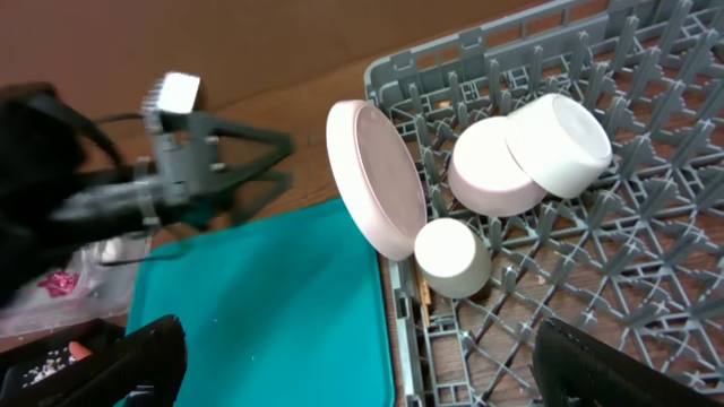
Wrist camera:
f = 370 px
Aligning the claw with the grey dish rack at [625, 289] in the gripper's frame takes 11 in right and 7 in down.
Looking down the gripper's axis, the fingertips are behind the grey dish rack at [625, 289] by 9 in.
